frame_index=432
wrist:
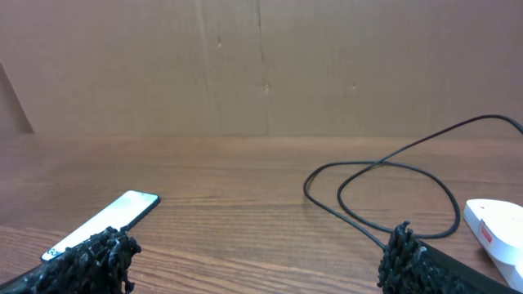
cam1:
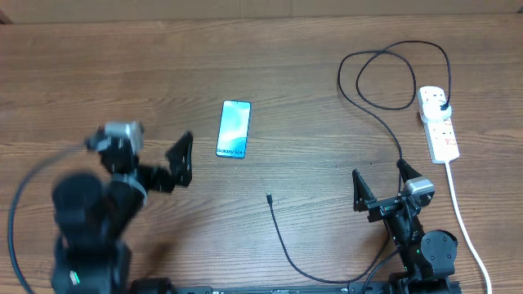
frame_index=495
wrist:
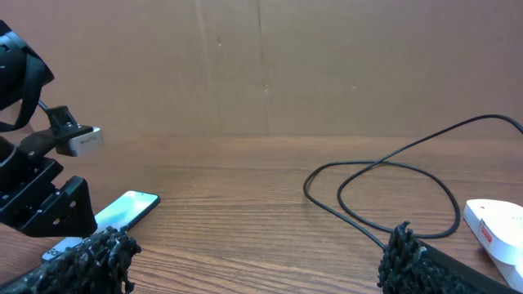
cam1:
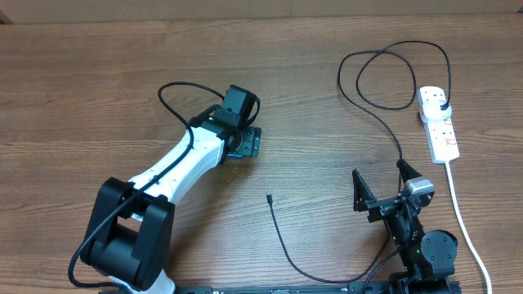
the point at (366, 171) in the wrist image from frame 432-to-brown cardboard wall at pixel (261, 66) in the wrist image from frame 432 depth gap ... 13 cm
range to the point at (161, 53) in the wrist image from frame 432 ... 64 cm
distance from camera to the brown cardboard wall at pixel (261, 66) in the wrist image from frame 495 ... 59 cm
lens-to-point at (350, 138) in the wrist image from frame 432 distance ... 59 cm
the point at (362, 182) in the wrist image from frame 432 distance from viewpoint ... 44 cm
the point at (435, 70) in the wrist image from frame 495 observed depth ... 51 cm
